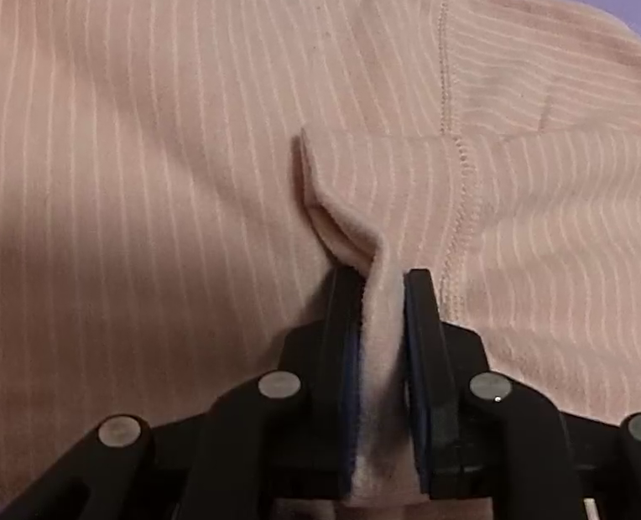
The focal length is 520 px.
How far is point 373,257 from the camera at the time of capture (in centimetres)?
11.1

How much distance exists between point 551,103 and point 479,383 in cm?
10.3

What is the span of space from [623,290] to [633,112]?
2.70 inches

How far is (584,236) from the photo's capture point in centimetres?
13.1

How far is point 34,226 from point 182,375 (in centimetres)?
4.1

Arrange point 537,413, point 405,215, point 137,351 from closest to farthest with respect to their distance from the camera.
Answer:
point 537,413, point 137,351, point 405,215

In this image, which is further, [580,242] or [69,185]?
[580,242]

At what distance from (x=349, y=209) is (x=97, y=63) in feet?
0.217

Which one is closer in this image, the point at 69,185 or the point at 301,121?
the point at 69,185

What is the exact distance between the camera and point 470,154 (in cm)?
12.6

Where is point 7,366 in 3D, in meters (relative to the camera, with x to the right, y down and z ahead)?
(-0.060, 0.023, 0.084)

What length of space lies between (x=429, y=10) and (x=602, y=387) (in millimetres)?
123

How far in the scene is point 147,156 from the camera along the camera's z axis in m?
0.101

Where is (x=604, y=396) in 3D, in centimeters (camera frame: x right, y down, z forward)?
(7.0, 3.8, 11.4)

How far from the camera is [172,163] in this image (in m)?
0.103

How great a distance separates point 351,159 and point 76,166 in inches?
2.40

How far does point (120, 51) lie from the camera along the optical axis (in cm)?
10.5

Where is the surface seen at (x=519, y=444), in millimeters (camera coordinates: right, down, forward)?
(27, 28, 67)

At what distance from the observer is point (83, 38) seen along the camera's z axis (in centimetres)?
10.4

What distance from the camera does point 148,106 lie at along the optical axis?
4.11 inches

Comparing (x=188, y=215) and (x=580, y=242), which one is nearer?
(x=188, y=215)

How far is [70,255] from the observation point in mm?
94

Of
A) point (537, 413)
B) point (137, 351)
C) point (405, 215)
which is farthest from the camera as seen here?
point (405, 215)
